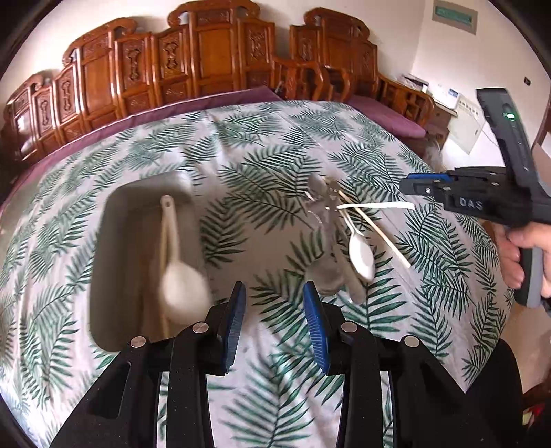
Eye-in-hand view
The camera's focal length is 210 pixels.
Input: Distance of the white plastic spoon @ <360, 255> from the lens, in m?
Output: 0.230
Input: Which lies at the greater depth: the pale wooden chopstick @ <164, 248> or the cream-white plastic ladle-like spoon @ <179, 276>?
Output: pale wooden chopstick
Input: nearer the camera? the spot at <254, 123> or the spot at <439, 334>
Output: spot at <439, 334>
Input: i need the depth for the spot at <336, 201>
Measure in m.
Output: 0.301
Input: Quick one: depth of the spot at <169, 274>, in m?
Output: 0.188
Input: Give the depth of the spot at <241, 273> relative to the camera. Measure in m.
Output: 0.224
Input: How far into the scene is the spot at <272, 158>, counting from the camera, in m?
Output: 0.361
